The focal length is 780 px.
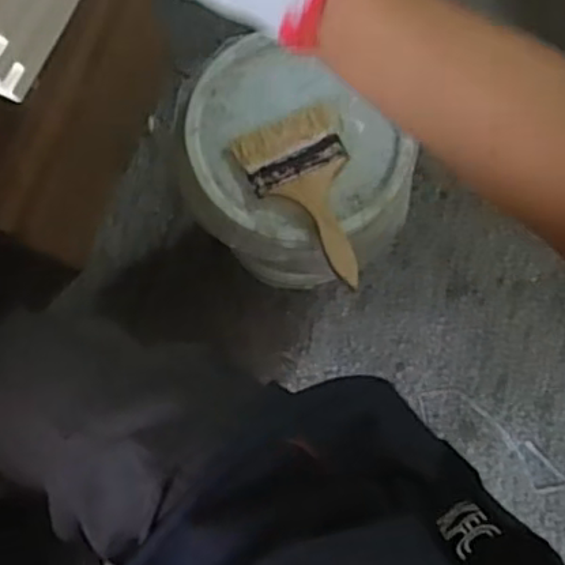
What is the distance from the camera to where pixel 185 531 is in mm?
549

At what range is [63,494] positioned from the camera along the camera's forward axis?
599 millimetres

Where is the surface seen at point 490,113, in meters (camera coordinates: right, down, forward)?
(0.089, -0.072, 0.326)

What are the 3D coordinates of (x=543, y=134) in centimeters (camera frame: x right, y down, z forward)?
(11.0, -6.2, 32.0)

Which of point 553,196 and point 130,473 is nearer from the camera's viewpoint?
point 553,196

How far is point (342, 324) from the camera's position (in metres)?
1.255

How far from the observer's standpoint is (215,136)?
81.3cm

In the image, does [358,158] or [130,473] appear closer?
[130,473]

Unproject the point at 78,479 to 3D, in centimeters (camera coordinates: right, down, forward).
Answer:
(-14.7, 14.0, 59.4)

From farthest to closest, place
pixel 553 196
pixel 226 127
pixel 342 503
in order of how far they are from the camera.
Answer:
pixel 226 127, pixel 342 503, pixel 553 196

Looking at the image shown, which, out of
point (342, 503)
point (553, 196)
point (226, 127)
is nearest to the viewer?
point (553, 196)

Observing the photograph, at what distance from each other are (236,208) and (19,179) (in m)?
0.278

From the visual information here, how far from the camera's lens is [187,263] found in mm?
1281

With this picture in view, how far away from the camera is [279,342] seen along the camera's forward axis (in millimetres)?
1263

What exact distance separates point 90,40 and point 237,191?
1.058 feet

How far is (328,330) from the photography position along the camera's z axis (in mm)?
1255

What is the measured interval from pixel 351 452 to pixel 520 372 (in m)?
0.753

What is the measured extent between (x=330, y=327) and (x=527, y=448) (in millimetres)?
353

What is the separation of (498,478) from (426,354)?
21.3cm

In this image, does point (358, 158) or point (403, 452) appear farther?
point (358, 158)

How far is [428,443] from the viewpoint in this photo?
61.1 centimetres

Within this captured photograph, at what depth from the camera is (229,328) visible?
4.175ft

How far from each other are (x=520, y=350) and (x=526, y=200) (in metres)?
0.944
